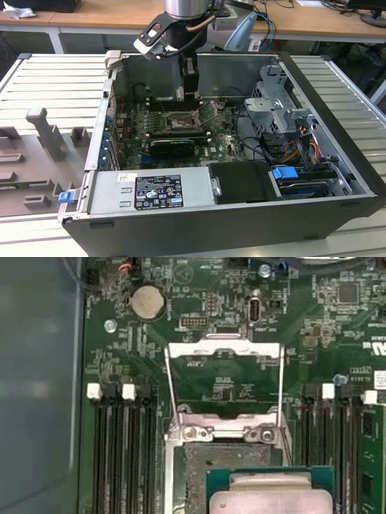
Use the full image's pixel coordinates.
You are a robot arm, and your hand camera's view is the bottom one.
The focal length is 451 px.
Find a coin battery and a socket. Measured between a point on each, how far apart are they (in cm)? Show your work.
Coin battery: at (150, 301), depth ≈ 27.1 cm
Socket: at (191, 473), depth ≈ 26.7 cm
Difference in the image plane ≈ 10.6 cm
Depth difference = 27.1 - 26.7 = 0.4 cm
Distance = √(difference in the image plane² + depth difference²) = √(10.6² + 0.4²) = 10.6 cm
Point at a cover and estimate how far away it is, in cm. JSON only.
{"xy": [196, 350], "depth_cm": 23.1}
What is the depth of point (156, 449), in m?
0.271
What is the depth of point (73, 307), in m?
0.267
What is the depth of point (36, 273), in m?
0.219
